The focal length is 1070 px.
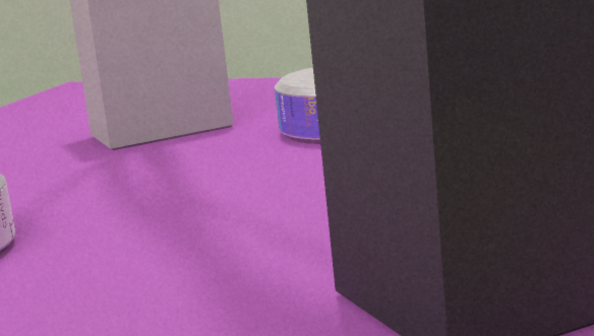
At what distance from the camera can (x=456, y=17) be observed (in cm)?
31.6

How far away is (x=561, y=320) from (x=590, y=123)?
0.221 ft

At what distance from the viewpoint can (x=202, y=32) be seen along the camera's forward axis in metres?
0.692

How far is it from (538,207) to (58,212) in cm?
30.0

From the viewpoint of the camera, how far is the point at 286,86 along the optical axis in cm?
65.4

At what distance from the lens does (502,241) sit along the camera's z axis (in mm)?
340

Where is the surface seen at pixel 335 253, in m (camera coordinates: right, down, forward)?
(0.015, 0.033, 0.408)

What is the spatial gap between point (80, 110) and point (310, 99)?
0.255 m

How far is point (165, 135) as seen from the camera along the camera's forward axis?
696 mm

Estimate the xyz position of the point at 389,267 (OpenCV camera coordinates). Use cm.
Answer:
(3.2, 3.4, 36.8)

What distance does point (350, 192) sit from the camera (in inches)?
15.13

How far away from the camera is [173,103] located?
2.277ft

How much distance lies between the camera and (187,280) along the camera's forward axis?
0.449m

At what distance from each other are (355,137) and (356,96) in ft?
0.051

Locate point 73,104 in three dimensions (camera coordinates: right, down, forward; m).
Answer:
(-0.176, -0.051, 0.851)

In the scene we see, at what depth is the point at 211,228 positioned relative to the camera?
1.680 feet
